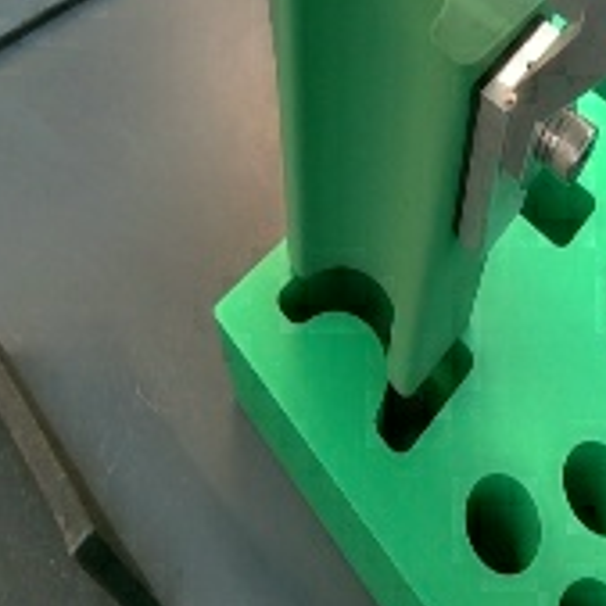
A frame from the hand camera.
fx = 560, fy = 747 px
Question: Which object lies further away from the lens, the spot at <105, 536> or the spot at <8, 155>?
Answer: the spot at <8, 155>

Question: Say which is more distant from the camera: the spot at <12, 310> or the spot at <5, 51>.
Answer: the spot at <5, 51>

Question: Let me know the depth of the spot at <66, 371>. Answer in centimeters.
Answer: 24.8 cm

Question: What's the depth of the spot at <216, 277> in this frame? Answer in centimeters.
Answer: 26.4 cm

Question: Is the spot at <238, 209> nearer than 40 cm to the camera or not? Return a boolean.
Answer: true

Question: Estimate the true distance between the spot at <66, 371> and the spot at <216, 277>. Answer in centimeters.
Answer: 6.9 cm

